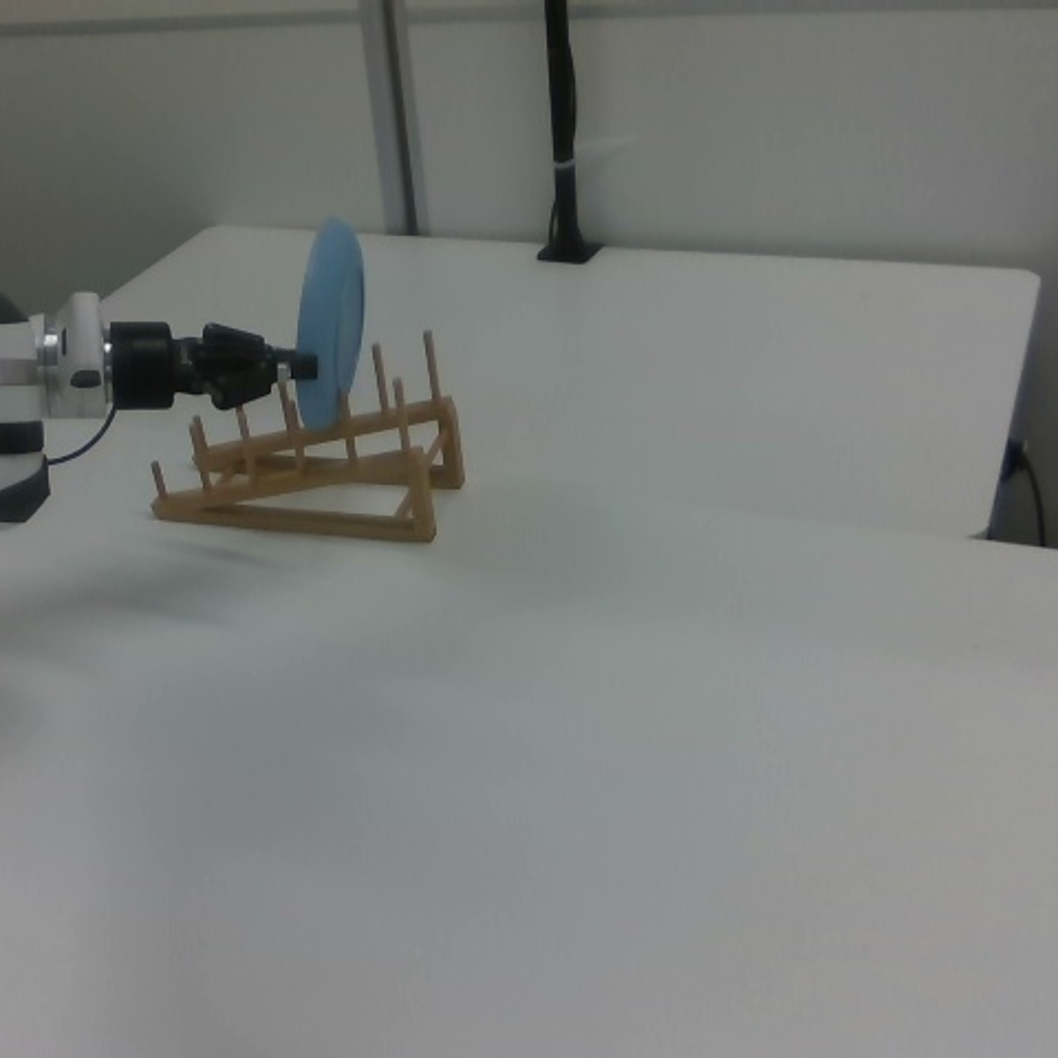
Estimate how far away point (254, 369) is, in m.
1.133
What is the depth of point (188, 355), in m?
1.149
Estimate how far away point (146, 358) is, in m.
1.114
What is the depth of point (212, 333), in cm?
119.2
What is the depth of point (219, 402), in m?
1.115
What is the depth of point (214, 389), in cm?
110.9
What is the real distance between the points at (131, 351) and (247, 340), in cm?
11.7
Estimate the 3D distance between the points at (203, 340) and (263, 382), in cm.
6.7
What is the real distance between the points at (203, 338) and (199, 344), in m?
0.008
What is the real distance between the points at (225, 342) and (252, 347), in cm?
2.4
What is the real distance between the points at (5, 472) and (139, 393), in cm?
15.7
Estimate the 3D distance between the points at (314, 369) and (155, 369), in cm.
14.2
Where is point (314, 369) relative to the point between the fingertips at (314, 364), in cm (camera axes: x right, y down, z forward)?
0.0, 0.5, -0.8
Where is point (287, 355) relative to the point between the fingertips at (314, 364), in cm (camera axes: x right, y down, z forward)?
-2.2, -0.6, -1.6
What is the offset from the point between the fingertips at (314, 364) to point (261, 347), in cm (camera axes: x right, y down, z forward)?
-4.6, -1.4, -0.8
